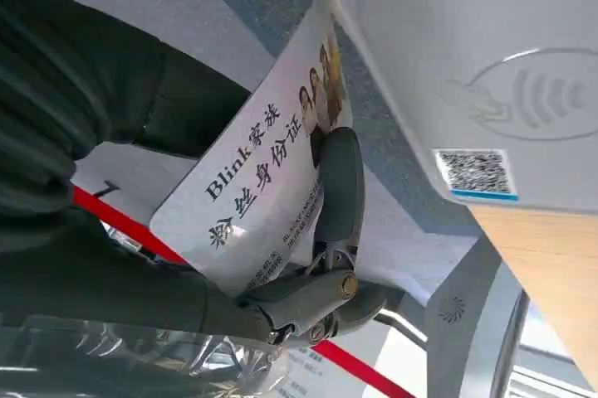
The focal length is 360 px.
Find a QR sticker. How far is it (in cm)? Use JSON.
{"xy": [474, 171], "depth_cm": 11.3}
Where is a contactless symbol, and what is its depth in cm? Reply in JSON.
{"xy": [543, 91], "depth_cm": 8.0}
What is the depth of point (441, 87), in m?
0.093
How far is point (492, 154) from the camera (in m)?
0.104
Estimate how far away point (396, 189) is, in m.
1.765
